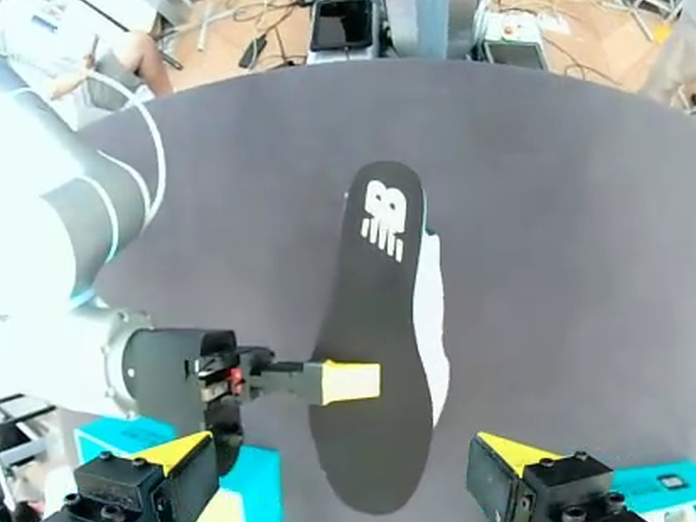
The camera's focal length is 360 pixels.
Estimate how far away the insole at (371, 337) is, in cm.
24.8
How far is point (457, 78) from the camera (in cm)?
45.3
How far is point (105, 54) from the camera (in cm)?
81.4
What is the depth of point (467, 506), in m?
0.478
